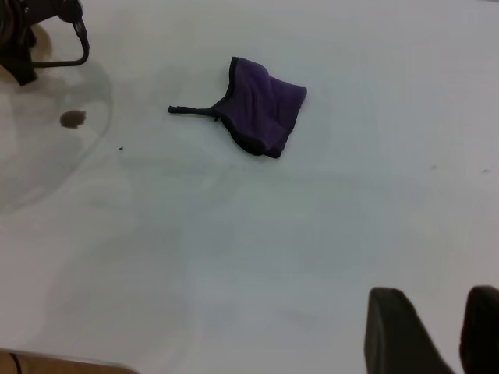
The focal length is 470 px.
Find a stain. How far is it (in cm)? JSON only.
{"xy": [74, 118], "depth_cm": 61.7}
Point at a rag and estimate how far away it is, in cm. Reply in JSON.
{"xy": [262, 108], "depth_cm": 61.0}
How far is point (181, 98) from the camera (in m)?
0.634
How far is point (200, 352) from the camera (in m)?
0.461
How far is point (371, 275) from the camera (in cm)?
50.0
